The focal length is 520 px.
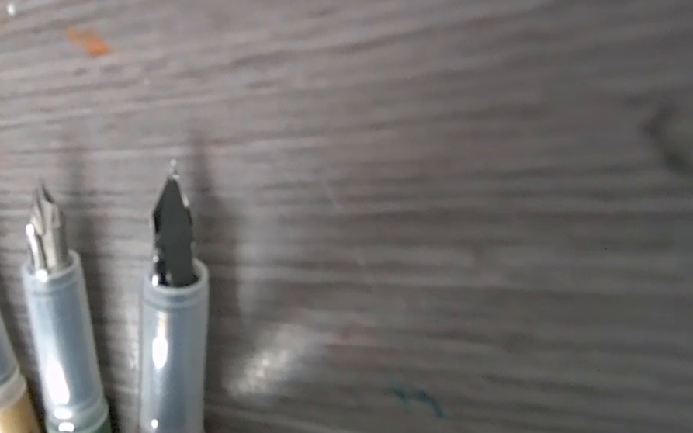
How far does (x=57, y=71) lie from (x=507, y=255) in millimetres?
66

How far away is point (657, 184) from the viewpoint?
0.211 feet

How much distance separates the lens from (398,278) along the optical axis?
7.3cm

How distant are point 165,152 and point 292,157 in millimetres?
19

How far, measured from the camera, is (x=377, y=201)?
70 mm

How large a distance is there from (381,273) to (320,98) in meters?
0.023

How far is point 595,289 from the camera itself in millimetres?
69

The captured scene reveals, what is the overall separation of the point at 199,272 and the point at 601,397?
5.0 centimetres

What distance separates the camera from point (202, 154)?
0.072 meters

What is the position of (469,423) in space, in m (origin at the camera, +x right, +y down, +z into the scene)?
(0.015, 0.025, 0.079)

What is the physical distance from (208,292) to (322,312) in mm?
17

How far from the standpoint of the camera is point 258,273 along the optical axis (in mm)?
77

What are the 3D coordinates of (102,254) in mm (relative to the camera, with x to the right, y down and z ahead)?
(-41, 6, 82)

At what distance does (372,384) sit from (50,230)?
5.4cm

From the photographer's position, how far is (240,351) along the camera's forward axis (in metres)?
0.083

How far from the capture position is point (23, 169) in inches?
3.11

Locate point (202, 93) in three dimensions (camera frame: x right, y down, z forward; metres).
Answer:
(-0.019, -0.016, 0.069)

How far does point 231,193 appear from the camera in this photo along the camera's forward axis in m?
0.073
